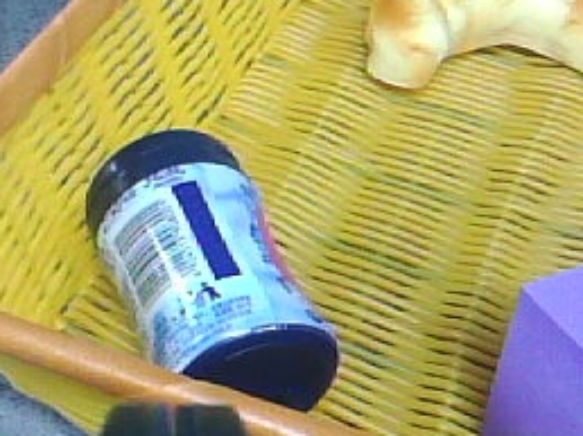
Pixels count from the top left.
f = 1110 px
<question>Find a dark jar and give the pixel.</question>
<answer>(206, 269)</answer>
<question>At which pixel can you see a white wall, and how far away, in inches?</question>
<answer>I don't see the white wall anywhere in the frame.</answer>
<question>Estimate depth: point (529, 116). [inches] No need to be exact.</question>
<answer>around 17in</answer>
<question>checking depth order, point (367, 68) or point (188, 281) nearer the camera?</question>
<answer>point (188, 281)</answer>
